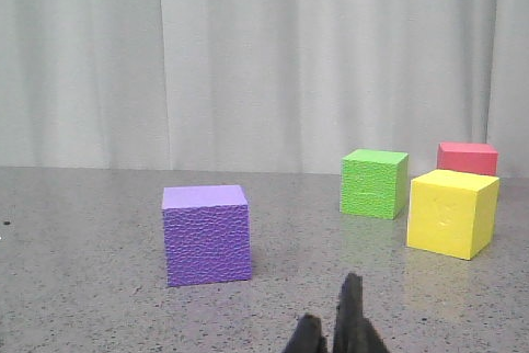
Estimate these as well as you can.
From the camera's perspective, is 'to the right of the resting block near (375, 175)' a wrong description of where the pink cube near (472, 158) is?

No.

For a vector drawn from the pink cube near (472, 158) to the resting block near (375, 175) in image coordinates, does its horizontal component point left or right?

Left.

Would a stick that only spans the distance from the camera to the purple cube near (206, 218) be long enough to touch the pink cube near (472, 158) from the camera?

No.

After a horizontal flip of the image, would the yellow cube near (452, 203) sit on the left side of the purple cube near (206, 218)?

Yes.

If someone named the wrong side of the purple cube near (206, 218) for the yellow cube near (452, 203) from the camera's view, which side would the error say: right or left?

Left.

